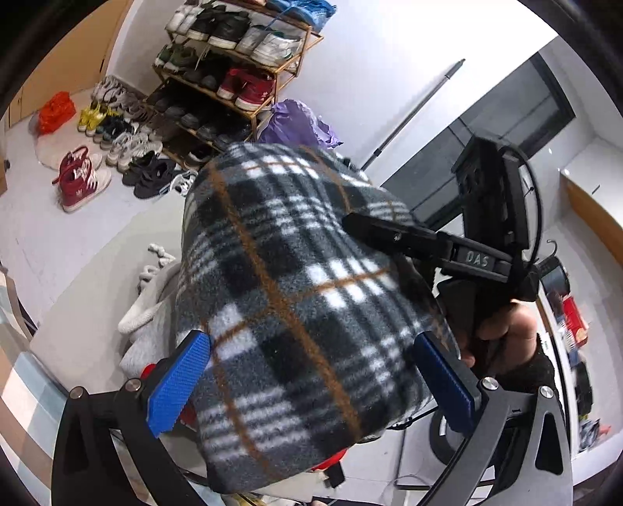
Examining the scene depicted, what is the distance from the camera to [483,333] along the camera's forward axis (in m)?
0.135

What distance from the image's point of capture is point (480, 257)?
0.368 feet

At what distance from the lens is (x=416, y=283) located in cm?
13.4

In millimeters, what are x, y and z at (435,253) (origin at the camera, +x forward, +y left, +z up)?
(118, -66, 7)

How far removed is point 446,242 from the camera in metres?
0.114

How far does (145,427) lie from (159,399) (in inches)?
0.59

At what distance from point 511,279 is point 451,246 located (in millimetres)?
56

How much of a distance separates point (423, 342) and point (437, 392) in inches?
0.95

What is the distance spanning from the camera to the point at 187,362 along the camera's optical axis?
0.275ft

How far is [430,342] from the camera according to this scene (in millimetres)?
89

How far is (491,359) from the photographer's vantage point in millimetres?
136

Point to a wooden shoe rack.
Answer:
(252, 114)

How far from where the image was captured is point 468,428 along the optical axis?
0.165 feet

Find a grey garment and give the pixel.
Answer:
[147,322]

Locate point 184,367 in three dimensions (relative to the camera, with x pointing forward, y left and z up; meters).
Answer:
(0.081, 0.052, -0.041)
